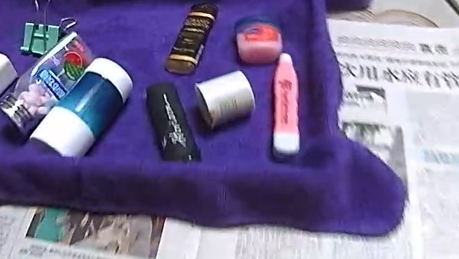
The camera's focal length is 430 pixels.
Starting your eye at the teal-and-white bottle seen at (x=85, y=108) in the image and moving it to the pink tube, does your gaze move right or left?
right

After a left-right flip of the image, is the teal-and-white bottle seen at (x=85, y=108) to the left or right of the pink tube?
right

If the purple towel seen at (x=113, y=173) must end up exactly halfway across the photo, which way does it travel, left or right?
right

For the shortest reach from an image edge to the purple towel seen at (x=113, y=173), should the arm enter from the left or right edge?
left

